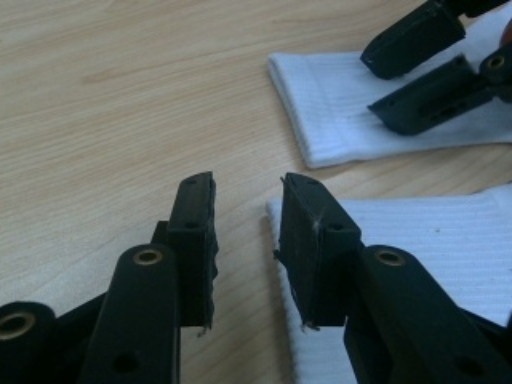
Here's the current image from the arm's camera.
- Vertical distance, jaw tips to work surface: 3 cm
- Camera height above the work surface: 13 cm
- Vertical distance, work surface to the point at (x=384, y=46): 2 cm
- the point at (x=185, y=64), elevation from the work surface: 0 cm
